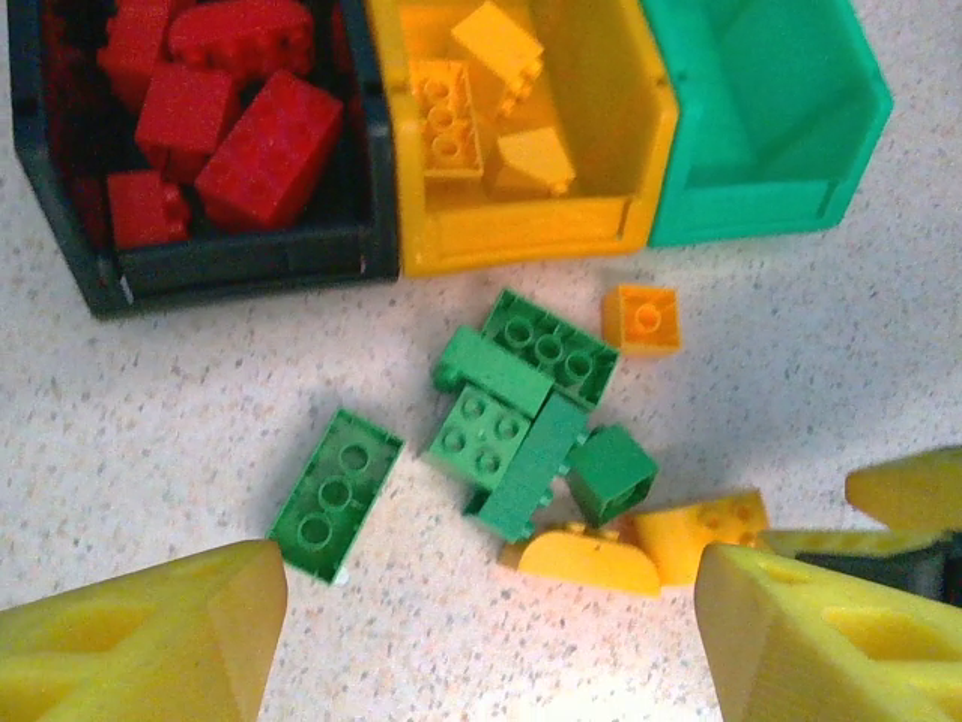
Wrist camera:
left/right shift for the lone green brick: left by 6 cm
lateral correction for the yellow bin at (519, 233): right
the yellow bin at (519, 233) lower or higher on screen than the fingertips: higher
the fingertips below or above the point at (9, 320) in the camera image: below
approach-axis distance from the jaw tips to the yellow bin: 19 cm
